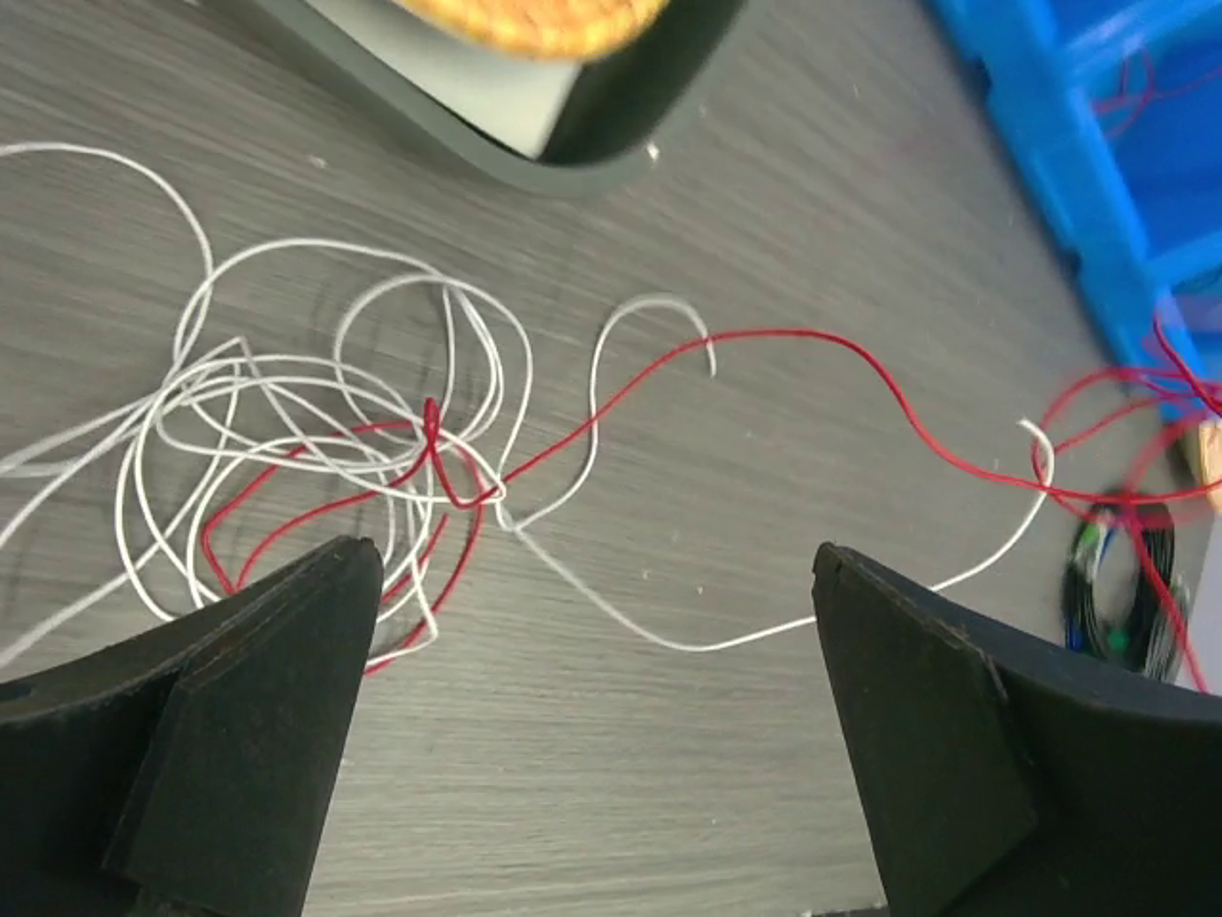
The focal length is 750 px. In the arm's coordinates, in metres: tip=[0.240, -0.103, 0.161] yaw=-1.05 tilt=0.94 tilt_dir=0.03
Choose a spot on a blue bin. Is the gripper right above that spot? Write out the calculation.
Blue bin: pixel (1062, 75)
Going straight down, the gripper lands at: (380, 484)
Error right in the image ~ 0.329 m
Error up in the image ~ 0.194 m
Image right, in the arm's axes = (cos(yaw), sin(yaw)) = (cos(-1.05), sin(-1.05)) = (0.498, -0.867)
Image up, in the arm's axes = (-sin(yaw), cos(yaw)) = (0.867, 0.498)
Move = error right * image right + error up * image up = 0.329 * (0.498, -0.867) + 0.194 * (0.867, 0.498) = (0.332, -0.189) m
New position = tip + move = (0.240, -0.103) + (0.332, -0.189) = (0.572, -0.292) m
Distance to move = sqrt(0.332**2 + (-0.189)**2) = 0.382 m
Lined up (within 0.02 m)? 0.382 >= 0.02, so no
